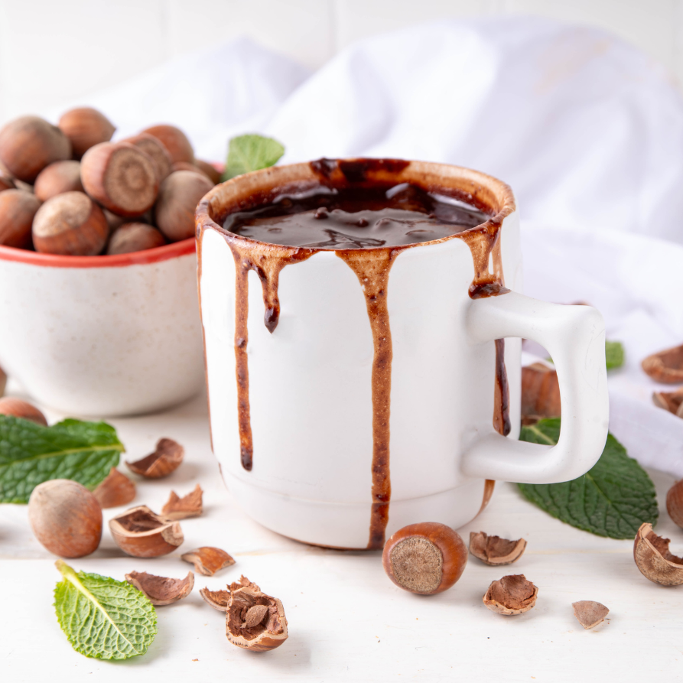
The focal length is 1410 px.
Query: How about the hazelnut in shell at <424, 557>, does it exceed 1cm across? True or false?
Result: True
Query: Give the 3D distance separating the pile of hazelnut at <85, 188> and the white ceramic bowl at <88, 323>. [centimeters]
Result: 4.2cm
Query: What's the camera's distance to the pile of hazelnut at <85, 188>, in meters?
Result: 0.437m
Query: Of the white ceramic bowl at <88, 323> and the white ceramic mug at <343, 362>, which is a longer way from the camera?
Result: The white ceramic bowl
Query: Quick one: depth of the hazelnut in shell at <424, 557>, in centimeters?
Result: 36.8cm
